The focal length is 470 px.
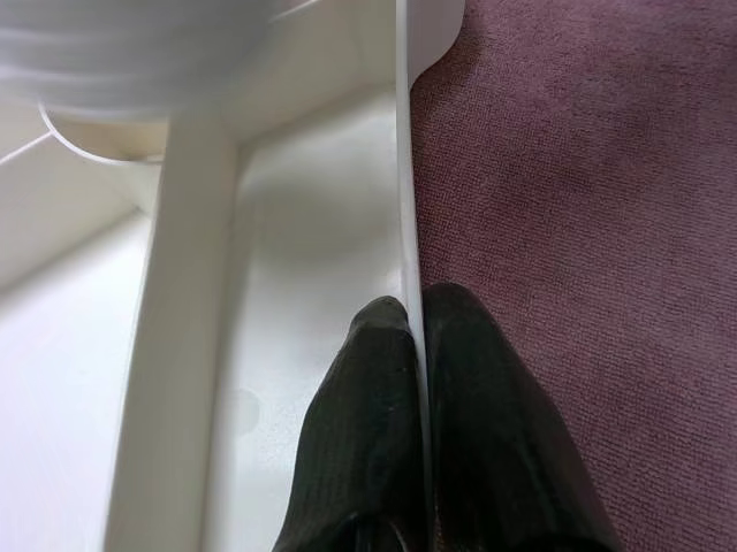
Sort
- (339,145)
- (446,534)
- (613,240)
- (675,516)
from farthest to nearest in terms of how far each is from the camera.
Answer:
(339,145) > (613,240) > (675,516) > (446,534)

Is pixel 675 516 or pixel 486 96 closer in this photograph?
pixel 675 516

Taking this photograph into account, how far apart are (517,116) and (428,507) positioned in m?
0.138

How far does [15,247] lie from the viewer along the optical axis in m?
0.187

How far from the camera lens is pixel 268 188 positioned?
0.577ft

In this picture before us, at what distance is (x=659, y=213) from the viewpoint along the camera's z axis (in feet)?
0.470

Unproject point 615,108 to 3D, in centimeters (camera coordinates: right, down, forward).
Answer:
(8.3, -5.7, 15.7)

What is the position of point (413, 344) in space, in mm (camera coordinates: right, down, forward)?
(7, 11, 74)

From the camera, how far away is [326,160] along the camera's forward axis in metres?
0.176

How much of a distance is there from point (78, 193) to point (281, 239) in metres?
0.083

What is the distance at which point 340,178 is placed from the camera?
0.172m

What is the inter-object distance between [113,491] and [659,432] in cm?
13.6

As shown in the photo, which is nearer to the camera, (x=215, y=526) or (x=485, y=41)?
(x=215, y=526)

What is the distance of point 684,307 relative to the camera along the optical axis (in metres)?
0.133

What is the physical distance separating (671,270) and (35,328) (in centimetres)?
23.1

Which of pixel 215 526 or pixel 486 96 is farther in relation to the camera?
pixel 486 96

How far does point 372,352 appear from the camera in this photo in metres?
0.070

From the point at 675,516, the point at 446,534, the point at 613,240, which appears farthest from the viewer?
the point at 613,240

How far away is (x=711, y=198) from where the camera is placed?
0.467 feet

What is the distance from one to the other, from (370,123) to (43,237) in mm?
139

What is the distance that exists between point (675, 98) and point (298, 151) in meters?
0.132

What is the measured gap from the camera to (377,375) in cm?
6.6

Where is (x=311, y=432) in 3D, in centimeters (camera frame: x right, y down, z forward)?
(-0.8, 2.2, 6.4)
